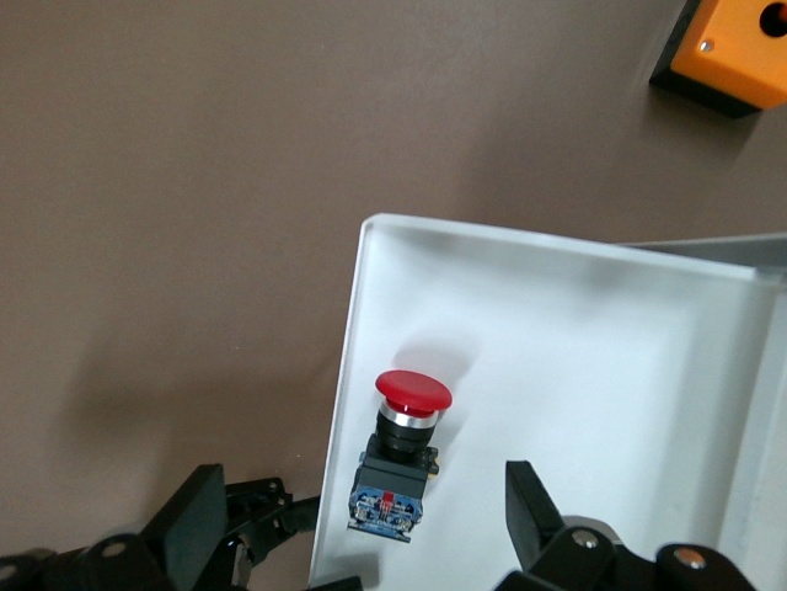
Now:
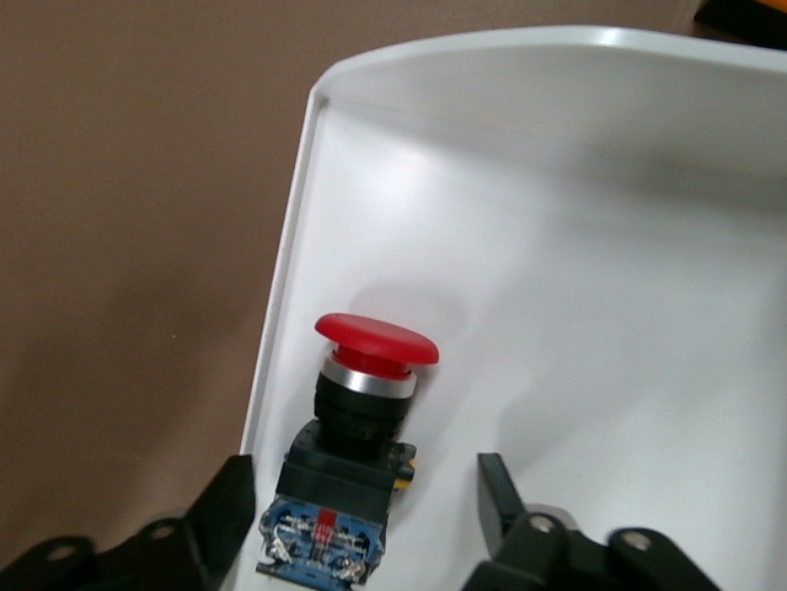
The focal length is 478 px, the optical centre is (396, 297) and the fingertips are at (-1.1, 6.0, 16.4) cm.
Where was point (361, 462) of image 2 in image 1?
[407, 465]
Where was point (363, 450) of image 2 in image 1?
[407, 457]
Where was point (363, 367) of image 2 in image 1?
[406, 411]
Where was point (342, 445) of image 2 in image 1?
[395, 454]
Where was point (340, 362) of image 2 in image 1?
[391, 407]
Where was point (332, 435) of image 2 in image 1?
[388, 449]
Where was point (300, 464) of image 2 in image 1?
[370, 467]
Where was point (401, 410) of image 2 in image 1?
[430, 433]
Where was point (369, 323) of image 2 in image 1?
[409, 382]
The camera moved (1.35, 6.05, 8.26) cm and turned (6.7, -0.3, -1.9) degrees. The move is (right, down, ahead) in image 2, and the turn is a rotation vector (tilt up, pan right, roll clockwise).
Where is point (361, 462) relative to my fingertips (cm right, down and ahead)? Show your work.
Same point in image 1: (407, 465)
Lens distortion: small
With the camera's turn undone = (407, 465) rotated by (-6.7, 0.3, 1.9) degrees = (403, 531)
Shift in y = 531 - 462 = 69 px
Pixels from centre = 531 - 297 = 234 px
Depth = (focal length * move down - pixels from centre * move ahead) / shift = (478 * 6.05 - 234 * 8.26) / 69 = (2891.9 - 1932.84) / 69 = 959.06 / 69 = 13.9 cm
Right of the camera = (x - centre x) * depth / focal length = (361 - 396) * 13.9 / 478 = -1.0 cm
Down from the camera = (y - centre y) * depth / focal length = (462 - 297) * 13.9 / 478 = 4.8 cm
From the fingertips = (right, down, depth) - fingertips = (-1.0, 4.8, 13.9) - (-1.1, 6.0, 16.4) = (0.1, -1.2, -2.5) cm
Between the fingers? maybe
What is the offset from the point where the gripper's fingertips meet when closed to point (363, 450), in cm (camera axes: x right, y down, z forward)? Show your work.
Same point in image 1: (407, 457)
Lens distortion: small
With the camera's turn undone = (407, 457) rotated by (-6.7, 0.3, 1.9) degrees = (404, 522)
Shift in y = 522 - 450 = 72 px
Pixels from centre = 522 - 297 = 225 px
Depth = (focal length * move down - pixels from centre * move ahead) / shift = (478 * 6.05 - 225 * 8.26) / 72 = (2891.9 - 1858.5) / 72 = 1033.4 / 72 = 14.4 cm
Right of the camera = (x - centre x) * depth / focal length = (363 - 396) * 14.4 / 478 = -1.0 cm
Down from the camera = (y - centre y) * depth / focal length = (450 - 297) * 14.4 / 478 = 4.6 cm
From the fingertips = (right, down, depth) - fingertips = (-1.0, 4.6, 14.4) - (-1.1, 6.0, 16.4) = (0.1, -1.4, -2.0) cm
Between the fingers? maybe
